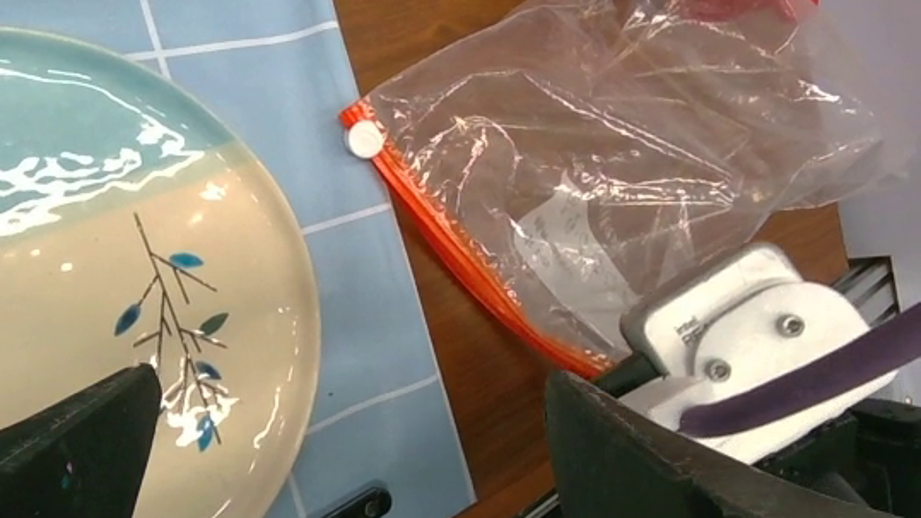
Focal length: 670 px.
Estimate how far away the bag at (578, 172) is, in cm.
32.6
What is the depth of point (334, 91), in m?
0.295
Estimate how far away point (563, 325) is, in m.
0.324
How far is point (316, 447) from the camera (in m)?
0.286
